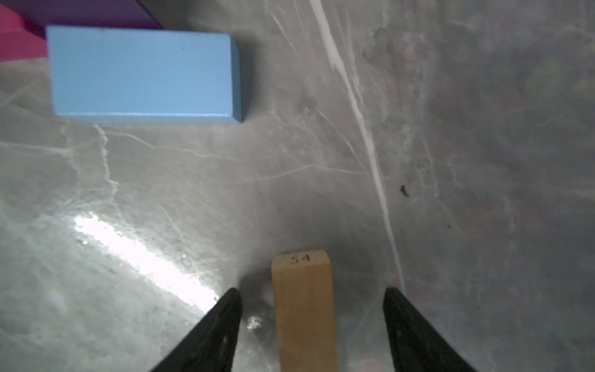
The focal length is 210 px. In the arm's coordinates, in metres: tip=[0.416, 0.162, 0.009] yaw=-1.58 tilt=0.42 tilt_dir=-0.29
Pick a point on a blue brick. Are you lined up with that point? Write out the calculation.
Blue brick: at (127, 75)
Spot straight below the gripper: (302, 302)
Offset right in the picture ~ -0.060 m
Offset up in the picture ~ 0.084 m
Picture right, in the arm's axes = (cos(yaw), sin(yaw)) = (cos(-1.58), sin(-1.58)) = (-0.009, -1.000)
Picture up, in the arm's axes = (-sin(yaw), cos(yaw)) = (1.000, -0.009)
Move = offset right * picture right + offset up * picture up = -0.060 * (-0.009, -1.000) + 0.084 * (1.000, -0.009) = (0.085, 0.059) m
New position = tip + move = (0.416, 0.162) + (0.085, 0.059) = (0.501, 0.221) m
Length of the move = sqrt(0.085**2 + 0.059**2) = 0.103 m
Lined up (within 0.02 m)? 0.103 >= 0.02, so no
